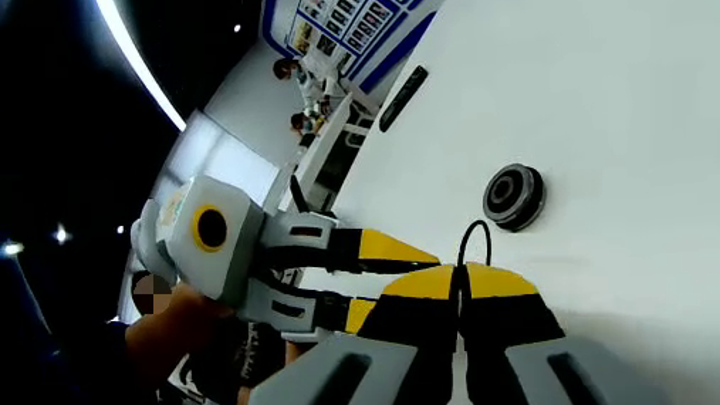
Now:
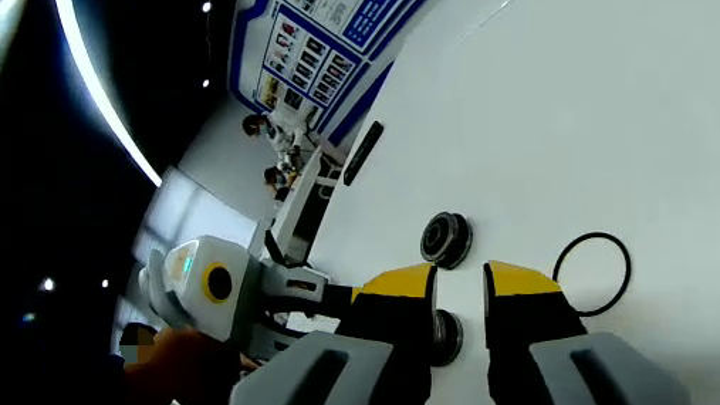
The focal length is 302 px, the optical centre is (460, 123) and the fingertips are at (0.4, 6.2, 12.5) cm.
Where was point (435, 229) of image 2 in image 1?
[505, 183]
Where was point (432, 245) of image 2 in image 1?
[501, 201]
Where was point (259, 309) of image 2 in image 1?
[260, 263]
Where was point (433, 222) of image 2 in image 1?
[502, 175]
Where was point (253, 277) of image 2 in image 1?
[254, 226]
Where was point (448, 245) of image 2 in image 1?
[522, 202]
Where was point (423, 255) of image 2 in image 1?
[487, 212]
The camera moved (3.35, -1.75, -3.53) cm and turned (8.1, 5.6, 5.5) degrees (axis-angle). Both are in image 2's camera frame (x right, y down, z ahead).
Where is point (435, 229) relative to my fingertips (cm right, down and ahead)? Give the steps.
Same point in image 1: (505, 183)
Lens distortion: small
With the camera's turn undone = (505, 183) rotated by (-8.1, -5.6, -5.5) degrees = (484, 225)
Disparity in x = 484 − 435 = 49 px
Pixels from centre = 484 − 460 = 24 px
Depth = (focal length × move right − pixels from centre × move ahead) / disparity = (302 × 3.35 − 24 × (-3.53)) / 49 = (1011.7 − (-84.72)) / 49 = 1096.42 / 49 = 22.4 cm
Right of the camera ≈ -1.9 cm
Down from the camera ≈ 8.3 cm
Offset = (right, down, depth) − fingertips = (-1.9, 8.3, 22.4) − (0.4, 6.2, 12.5) = (-2.3, 2.1, 9.9) cm
Would closing now pinch that exact spot? no
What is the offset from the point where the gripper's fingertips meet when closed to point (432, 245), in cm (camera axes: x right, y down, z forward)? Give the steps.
Same point in image 1: (501, 201)
Lens distortion: small
With the camera's turn undone = (501, 201) rotated by (-8.1, -5.6, -5.5) degrees = (482, 244)
Disparity in x = 482 − 432 = 50 px
Pixels from centre = 482 − 460 = 22 px
Depth = (focal length × move right − pixels from centre × move ahead) / disparity = (302 × 3.35 − 22 × (-3.53)) / 50 = (1011.7 − (-77.66)) / 50 = 1089.36 / 50 = 21.8 cm
Right of the camera ≈ -2.1 cm
Down from the camera ≈ 9.4 cm
Offset = (right, down, depth) − fingertips = (-2.1, 9.4, 21.8) − (0.4, 6.2, 12.5) = (-2.5, 3.2, 9.3) cm
Would closing now pinch that exact spot? no
